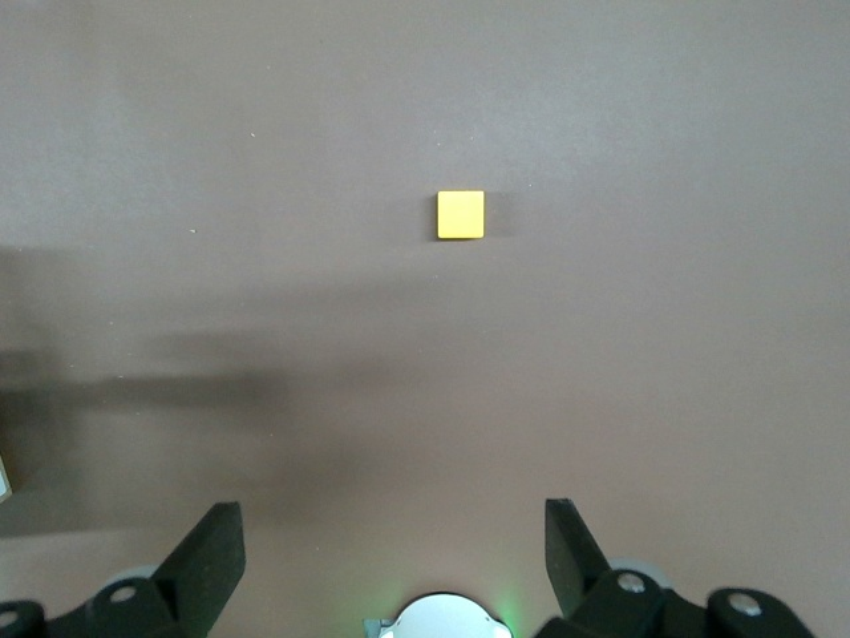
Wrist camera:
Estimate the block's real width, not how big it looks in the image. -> 2.1 inches
